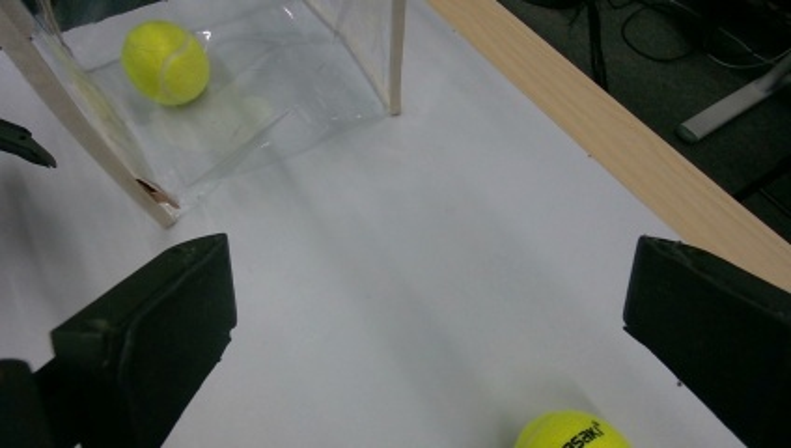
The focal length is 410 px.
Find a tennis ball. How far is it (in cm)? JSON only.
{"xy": [163, 55], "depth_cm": 32.6}
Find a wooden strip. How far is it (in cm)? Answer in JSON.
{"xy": [709, 219], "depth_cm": 35.9}
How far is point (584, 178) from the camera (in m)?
0.35
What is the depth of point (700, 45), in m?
1.40
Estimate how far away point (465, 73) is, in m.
0.41
